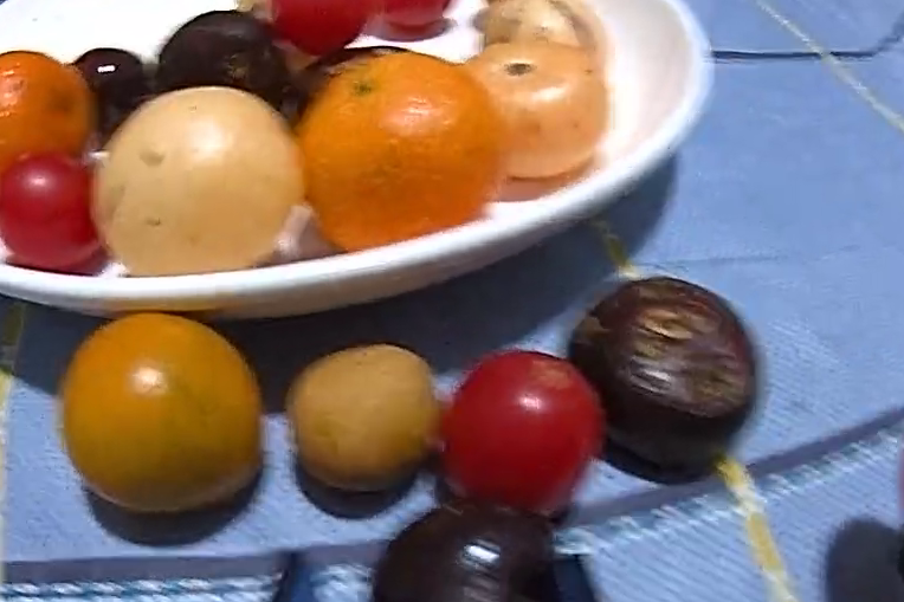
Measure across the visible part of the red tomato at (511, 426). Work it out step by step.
Actual size ≈ 2.7 cm
Edges: (445, 412), (601, 446)
Apparent size = √((601 − 445)² + (446 − 412)²) = 160 px
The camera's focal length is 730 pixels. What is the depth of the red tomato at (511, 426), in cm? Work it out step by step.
Depth = focal length × actual size / apparent size = 730 × 2.7 / 160 = 12.3 cm
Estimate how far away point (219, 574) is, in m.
0.13
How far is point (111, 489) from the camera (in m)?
0.12
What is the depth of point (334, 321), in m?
0.16
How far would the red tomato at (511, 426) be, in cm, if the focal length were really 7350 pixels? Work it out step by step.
Depth = focal length × actual size / apparent size = 7350 × 2.7 / 160 = 124.0 cm
